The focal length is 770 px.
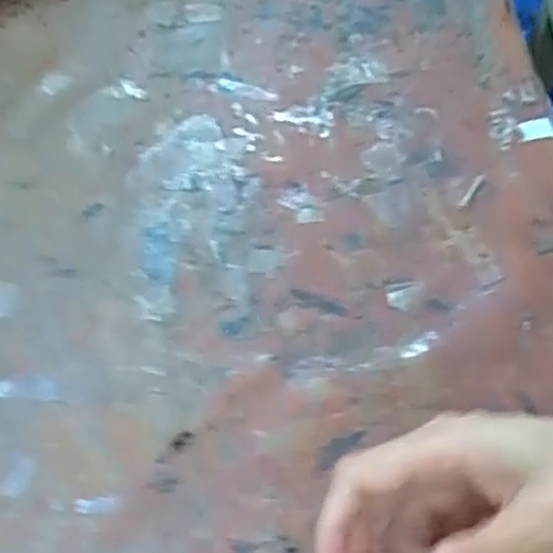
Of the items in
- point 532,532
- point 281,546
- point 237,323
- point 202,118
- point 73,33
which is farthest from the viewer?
point 73,33

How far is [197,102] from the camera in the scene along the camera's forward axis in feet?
1.758

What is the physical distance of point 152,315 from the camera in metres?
0.431

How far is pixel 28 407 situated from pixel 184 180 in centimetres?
17.8

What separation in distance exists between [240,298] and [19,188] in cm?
17.3

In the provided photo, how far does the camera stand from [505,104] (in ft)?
1.714

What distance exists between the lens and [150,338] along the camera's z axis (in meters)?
0.422

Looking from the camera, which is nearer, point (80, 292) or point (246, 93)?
point (80, 292)

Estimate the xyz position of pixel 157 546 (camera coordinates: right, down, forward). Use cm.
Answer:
(-5.6, 12.7, 35.1)

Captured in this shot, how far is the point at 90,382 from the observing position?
1.327 feet

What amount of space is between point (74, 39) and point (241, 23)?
0.125m

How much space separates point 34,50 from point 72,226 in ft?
0.609

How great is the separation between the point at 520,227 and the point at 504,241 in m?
0.015

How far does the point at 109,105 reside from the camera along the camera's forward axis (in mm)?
540

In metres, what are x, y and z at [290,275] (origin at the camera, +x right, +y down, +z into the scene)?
(0.008, 0.000, 0.443)

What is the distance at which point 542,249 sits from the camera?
452mm

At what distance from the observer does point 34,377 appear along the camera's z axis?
16.00 inches

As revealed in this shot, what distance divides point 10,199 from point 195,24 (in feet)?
0.657

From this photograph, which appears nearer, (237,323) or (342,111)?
(237,323)

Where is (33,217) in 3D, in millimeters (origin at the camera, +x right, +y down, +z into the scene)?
(-154, -37, 481)

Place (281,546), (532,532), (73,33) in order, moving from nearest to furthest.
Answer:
(532,532)
(281,546)
(73,33)

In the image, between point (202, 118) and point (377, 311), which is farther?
point (202, 118)

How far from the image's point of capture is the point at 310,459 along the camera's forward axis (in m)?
0.378
